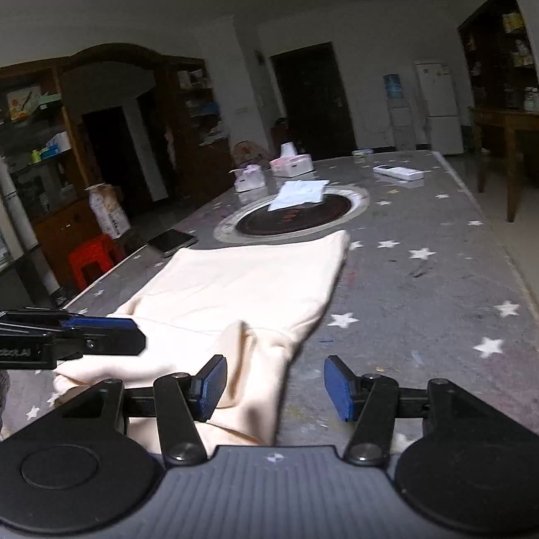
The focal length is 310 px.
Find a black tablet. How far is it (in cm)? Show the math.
Pixel: (171, 241)
Opposite edges: (155, 250), (188, 233)
Size in pixels = √((188 − 155)² + (250 − 233)²) = 37 px
True size ≈ 7.7 cm
Distance = focal length × true size / size in pixels = 310 × 7.7 / 37 = 64.5 cm
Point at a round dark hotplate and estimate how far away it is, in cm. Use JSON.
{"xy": [296, 212], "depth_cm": 60.4}
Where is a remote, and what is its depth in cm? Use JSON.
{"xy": [397, 172], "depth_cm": 64.2}
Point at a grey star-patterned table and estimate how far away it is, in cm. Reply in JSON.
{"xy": [420, 315], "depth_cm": 25.1}
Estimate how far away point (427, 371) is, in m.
0.198
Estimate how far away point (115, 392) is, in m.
0.077
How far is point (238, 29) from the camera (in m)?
3.276
